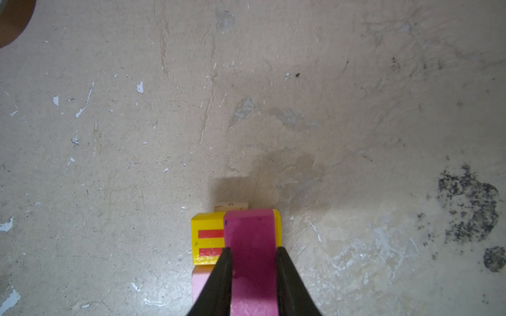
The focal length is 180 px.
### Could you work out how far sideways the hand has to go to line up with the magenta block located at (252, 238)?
0.1 cm to the right

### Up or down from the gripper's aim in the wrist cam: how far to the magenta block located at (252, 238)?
1.2 cm up

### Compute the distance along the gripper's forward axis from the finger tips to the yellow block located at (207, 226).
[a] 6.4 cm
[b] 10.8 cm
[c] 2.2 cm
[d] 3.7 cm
c

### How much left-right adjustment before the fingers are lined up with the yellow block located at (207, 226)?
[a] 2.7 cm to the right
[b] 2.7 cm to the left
b

